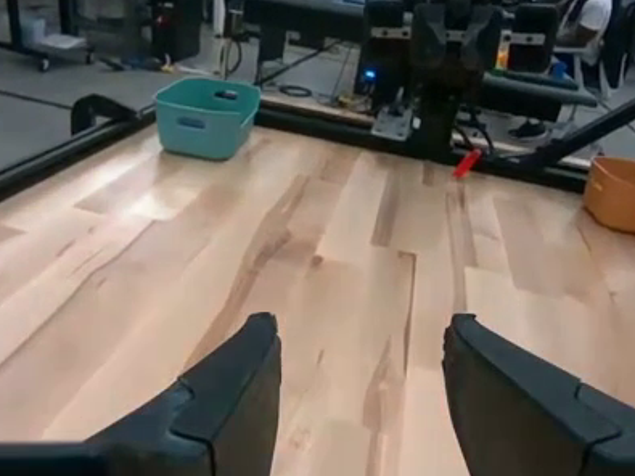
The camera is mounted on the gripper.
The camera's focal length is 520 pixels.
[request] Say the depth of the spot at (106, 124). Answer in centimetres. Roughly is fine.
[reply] 61 centimetres.
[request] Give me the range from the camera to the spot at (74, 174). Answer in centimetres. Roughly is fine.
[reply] 52 centimetres.
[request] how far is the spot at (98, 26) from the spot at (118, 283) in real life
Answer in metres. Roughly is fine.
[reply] 4.62 metres.
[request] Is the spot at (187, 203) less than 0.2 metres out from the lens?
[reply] No.
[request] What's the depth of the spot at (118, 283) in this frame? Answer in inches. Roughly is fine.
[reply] 15 inches.
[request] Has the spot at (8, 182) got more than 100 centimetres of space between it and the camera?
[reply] No.
